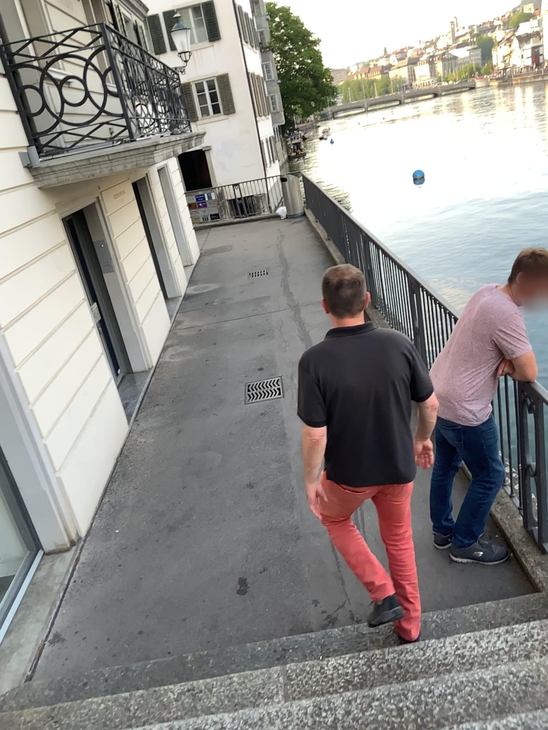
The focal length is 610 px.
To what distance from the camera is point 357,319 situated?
2404mm

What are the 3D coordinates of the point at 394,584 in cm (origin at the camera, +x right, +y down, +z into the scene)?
(56, 105, 287)

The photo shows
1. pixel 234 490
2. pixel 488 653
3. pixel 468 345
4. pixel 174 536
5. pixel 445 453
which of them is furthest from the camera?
pixel 234 490

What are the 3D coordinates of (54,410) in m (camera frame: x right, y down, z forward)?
(-1.63, 0.35, 4.48)

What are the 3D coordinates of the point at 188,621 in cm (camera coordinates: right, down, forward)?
(-50, 150, 351)

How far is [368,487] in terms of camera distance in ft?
8.46

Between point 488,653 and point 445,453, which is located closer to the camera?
point 488,653

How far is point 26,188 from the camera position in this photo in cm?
465

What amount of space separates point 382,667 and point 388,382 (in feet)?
4.01

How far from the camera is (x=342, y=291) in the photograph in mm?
2336

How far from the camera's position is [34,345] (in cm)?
436

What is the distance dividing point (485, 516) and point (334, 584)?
3.34ft

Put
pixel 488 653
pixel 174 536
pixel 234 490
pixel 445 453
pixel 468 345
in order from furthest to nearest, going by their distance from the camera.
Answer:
pixel 234 490 > pixel 174 536 > pixel 445 453 > pixel 468 345 > pixel 488 653

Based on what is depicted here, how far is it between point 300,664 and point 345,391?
4.35 feet

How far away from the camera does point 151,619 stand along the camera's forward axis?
11.8 ft

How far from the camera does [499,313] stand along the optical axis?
2.96 meters

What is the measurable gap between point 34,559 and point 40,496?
1.65 ft

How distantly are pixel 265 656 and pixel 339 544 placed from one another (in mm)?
764

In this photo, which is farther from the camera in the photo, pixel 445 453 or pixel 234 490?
pixel 234 490

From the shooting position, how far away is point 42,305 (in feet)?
15.2

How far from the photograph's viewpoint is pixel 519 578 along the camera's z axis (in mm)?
3361

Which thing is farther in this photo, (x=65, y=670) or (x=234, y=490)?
(x=234, y=490)

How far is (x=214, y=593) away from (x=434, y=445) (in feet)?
5.25
